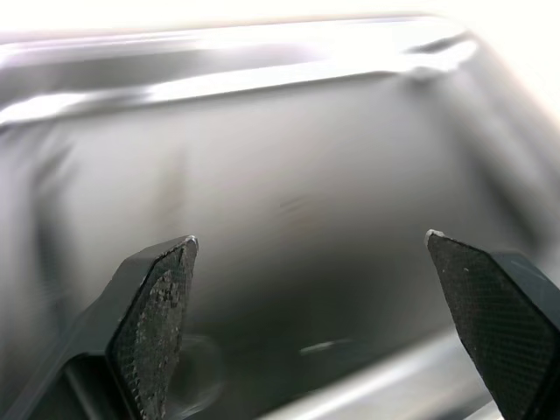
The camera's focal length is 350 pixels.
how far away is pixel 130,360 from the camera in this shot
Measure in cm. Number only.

6.1

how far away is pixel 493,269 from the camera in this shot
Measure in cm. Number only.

7.3

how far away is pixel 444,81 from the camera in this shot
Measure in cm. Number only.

29.0

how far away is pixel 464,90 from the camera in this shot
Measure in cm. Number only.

29.0

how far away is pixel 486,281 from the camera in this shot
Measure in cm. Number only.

7.5

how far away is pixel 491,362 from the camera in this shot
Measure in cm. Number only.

7.4

